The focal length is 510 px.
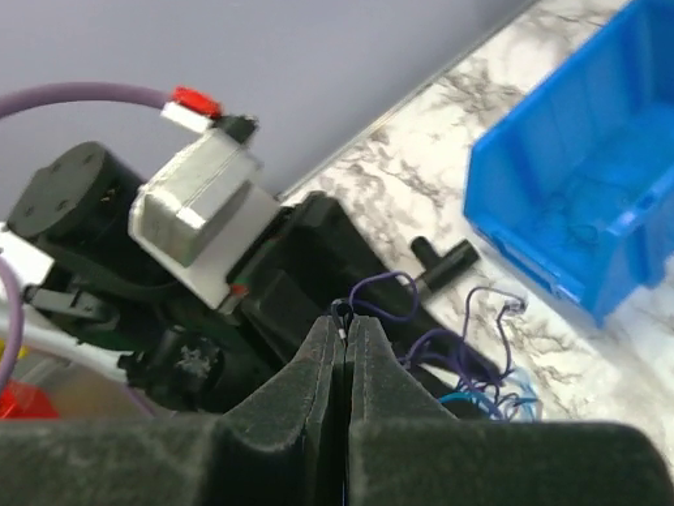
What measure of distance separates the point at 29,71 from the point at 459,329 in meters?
0.520

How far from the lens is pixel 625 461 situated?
0.030m

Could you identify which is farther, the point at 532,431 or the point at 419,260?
the point at 419,260

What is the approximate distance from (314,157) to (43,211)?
1.704 feet

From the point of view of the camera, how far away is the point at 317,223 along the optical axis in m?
0.233

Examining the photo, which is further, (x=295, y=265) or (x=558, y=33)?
(x=558, y=33)

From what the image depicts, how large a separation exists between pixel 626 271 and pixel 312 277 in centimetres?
24.9

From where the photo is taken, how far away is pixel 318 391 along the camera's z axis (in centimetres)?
8.8

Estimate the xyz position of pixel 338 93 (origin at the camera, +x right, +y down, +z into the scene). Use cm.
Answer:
(0.2, -21.7, 69.8)

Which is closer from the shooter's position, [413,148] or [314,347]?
[314,347]

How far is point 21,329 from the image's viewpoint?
1.143 ft

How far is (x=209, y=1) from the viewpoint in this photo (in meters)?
0.580

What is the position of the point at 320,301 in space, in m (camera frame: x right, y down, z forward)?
(-0.008, 0.024, 0.249)

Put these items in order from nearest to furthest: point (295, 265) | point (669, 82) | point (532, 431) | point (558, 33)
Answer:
point (532, 431), point (295, 265), point (669, 82), point (558, 33)

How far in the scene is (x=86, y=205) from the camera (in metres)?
0.242

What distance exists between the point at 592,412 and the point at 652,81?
314mm

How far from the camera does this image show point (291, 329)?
0.715ft

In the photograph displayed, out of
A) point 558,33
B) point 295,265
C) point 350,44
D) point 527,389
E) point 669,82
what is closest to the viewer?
point 295,265

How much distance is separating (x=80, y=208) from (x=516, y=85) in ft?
1.670

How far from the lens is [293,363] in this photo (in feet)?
0.341

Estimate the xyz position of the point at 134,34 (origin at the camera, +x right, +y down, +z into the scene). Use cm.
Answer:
(-22.1, -23.9, 57.6)

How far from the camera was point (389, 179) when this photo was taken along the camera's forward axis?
617 mm

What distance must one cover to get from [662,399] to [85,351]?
1.467ft
